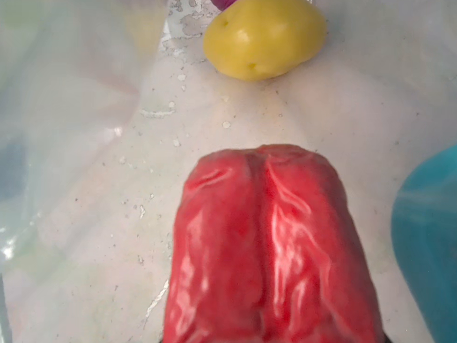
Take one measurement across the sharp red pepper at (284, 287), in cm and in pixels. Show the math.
Actual span ≈ 4.7 cm
Edges: (171, 287), (374, 287)
Apparent span = 374 − 171 = 203 px
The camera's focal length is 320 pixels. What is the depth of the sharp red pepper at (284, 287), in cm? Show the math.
Depth = focal length × actual span / apparent span = 320 × 4.7 / 203 = 7.4 cm
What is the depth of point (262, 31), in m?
0.214
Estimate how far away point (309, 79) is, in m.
0.264
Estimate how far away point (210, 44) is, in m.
0.237
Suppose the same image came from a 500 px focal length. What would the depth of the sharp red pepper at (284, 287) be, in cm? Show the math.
Depth = focal length × actual span / apparent span = 500 × 4.7 / 203 = 11.6 cm
